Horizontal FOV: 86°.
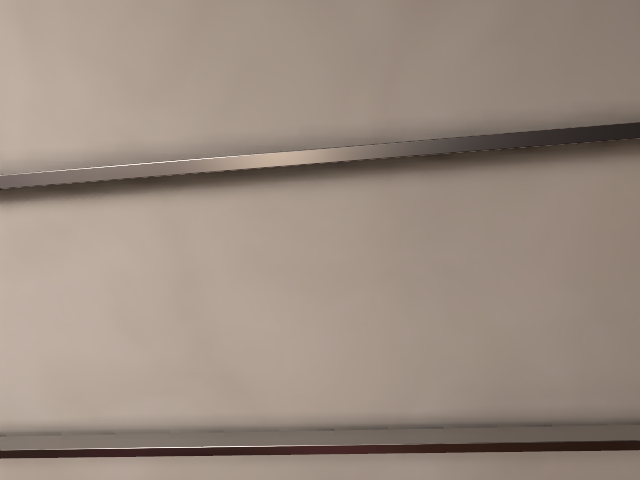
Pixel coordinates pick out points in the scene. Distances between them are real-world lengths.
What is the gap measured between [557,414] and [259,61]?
915mm

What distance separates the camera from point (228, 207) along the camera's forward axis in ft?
2.142

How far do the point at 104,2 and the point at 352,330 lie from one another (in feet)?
2.416

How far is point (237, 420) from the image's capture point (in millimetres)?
777

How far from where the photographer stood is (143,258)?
2.264 feet

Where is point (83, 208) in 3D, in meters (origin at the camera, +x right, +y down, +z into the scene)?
(-0.463, -0.062, 0.671)

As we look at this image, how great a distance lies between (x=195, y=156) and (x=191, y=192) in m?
0.068

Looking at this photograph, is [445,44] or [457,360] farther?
[457,360]

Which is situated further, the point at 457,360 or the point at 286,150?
the point at 457,360

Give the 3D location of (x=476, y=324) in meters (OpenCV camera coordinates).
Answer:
(0.312, 0.168, 0.683)

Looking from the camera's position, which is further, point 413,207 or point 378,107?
point 413,207

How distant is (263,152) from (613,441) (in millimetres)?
880

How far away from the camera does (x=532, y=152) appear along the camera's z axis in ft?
1.954

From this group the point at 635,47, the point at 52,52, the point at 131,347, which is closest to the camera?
the point at 635,47

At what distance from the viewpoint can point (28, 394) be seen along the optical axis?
794 mm

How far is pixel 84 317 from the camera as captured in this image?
73.3 centimetres

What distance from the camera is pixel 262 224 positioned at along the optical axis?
657mm

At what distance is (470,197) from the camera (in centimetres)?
62.1

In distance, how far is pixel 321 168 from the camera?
2.048ft

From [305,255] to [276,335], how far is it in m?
0.187

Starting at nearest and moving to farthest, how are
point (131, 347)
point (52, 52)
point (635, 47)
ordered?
point (635, 47)
point (52, 52)
point (131, 347)

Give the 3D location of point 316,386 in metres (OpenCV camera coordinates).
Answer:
(-0.008, 0.317, 0.742)

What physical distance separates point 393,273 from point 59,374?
777 millimetres
